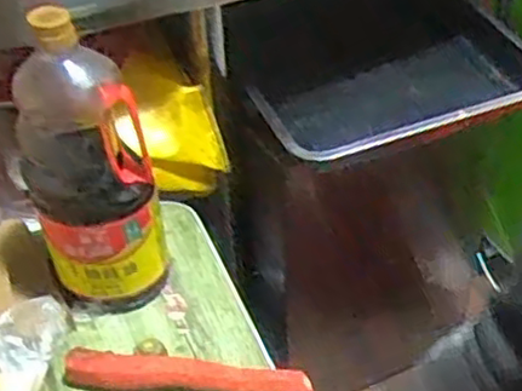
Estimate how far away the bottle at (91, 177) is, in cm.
79.1
